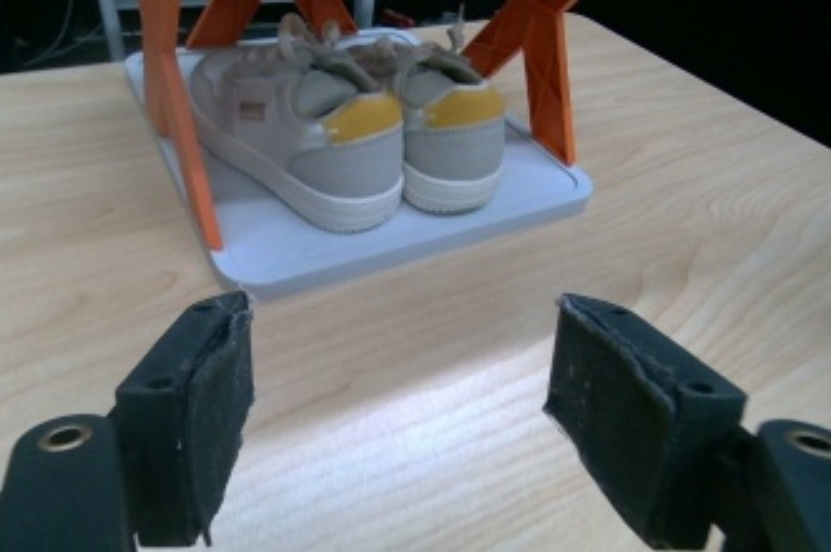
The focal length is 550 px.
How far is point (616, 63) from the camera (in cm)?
51.0
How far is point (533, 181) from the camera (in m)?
0.341
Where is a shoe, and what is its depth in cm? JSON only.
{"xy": [297, 116], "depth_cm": 26.3}
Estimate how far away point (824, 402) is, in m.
0.258
